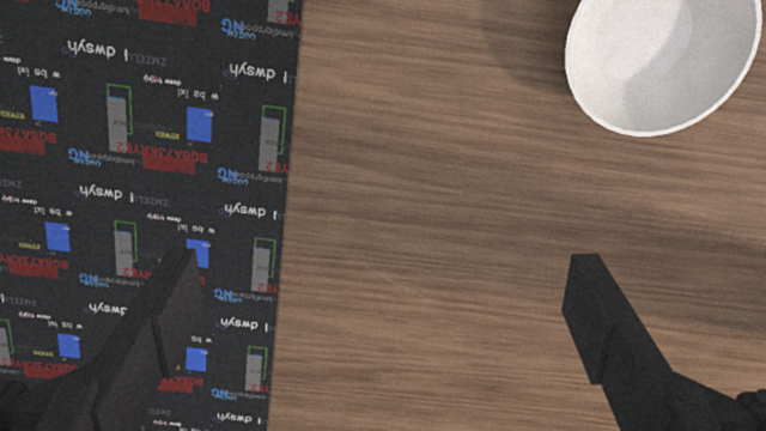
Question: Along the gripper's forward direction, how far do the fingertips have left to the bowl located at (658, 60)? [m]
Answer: Roughly 0.269 m.

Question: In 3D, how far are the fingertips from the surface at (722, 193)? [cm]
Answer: The surface at (722, 193) is 38.4 cm away.

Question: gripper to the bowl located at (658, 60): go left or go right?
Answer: Right, judging by the image.

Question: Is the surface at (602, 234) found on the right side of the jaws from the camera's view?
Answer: Yes.

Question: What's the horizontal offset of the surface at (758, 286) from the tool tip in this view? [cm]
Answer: Something like 29.9 cm right.

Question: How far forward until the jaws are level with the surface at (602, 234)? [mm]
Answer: Approx. 270 mm.

